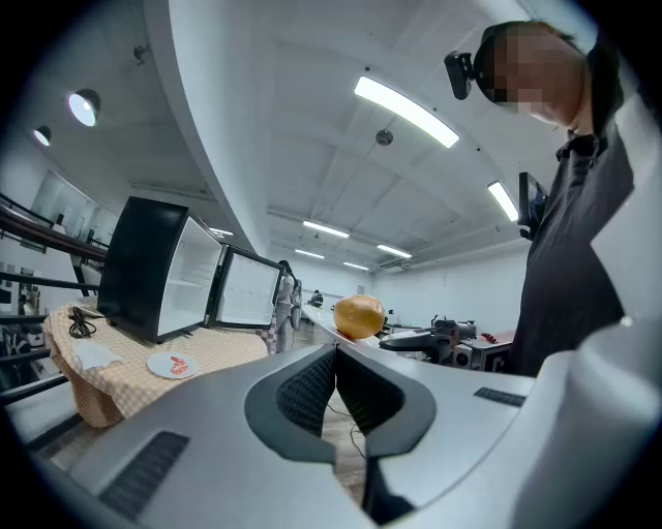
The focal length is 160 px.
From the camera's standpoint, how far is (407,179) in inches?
119.44

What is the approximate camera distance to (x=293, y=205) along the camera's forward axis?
456.2cm

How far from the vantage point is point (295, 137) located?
249.4cm

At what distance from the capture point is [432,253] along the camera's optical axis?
518.1 cm

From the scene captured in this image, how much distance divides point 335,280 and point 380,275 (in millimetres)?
2093

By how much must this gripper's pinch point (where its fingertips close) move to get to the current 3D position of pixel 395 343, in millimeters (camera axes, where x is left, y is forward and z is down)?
(-83, 93, 60)

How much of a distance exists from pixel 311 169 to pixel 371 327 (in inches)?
152.19

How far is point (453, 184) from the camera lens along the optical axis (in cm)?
277.2

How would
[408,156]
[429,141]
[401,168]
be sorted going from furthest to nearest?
[401,168], [408,156], [429,141]

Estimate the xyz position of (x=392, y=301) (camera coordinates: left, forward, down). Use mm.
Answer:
(-2578, 6433, 1556)

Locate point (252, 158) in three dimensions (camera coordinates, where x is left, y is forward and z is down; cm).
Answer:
(149.5, 239.1, -200.1)

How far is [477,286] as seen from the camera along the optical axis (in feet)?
12.071

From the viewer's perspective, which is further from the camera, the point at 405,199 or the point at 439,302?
the point at 439,302

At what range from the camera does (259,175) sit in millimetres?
3030

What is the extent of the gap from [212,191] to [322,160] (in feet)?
7.394

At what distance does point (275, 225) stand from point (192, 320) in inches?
215.01

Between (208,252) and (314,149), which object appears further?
(314,149)

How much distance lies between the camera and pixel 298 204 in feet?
14.756

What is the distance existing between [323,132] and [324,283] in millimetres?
5251

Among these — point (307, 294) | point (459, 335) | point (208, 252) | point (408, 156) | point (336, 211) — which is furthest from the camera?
point (307, 294)

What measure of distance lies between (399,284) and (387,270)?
2.738ft

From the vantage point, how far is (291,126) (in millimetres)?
2262

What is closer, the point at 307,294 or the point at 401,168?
the point at 401,168

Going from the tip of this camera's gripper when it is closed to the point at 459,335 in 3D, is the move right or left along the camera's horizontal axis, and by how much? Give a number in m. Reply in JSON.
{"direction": "right", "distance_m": 0.195}

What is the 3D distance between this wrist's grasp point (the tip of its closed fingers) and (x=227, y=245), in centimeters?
92.6

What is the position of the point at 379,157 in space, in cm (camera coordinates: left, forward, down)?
(-92.5, 270.4, -217.5)

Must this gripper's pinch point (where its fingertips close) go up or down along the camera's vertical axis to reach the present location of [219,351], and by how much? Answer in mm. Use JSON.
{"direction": "down", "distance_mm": 298}
